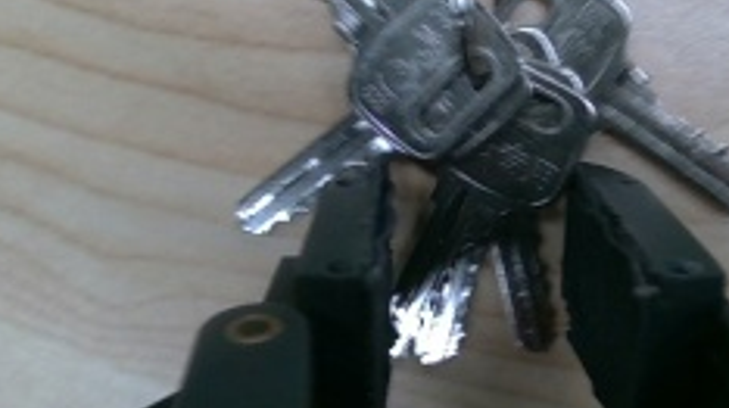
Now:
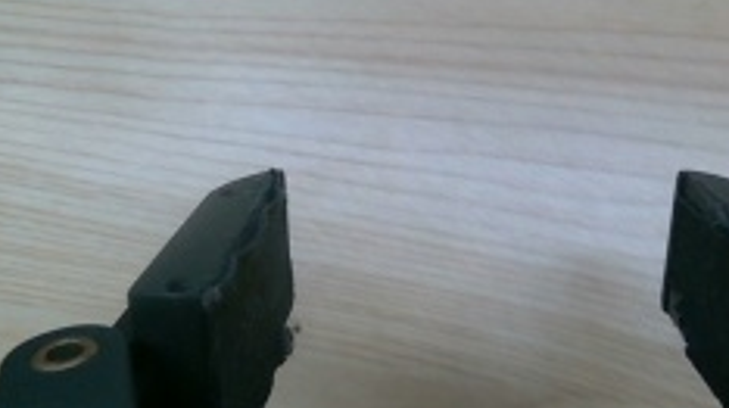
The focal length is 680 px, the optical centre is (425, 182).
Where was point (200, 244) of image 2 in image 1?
on the gripper
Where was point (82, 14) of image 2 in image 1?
out of view
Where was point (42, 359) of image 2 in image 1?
on the gripper
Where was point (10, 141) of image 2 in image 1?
out of view
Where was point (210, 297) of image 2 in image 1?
on the gripper
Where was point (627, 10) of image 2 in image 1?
out of view
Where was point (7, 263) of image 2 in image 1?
out of view
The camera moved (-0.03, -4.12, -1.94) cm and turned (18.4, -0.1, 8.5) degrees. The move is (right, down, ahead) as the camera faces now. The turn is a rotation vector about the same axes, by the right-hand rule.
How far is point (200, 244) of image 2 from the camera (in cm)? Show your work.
Same point in image 1: it moves with the camera, so can't triangulate
Depth by eye: about 7.8 cm
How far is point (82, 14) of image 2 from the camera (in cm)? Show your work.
Same point in image 1: out of view, so can't triangulate
Depth by eye: about 14.8 cm
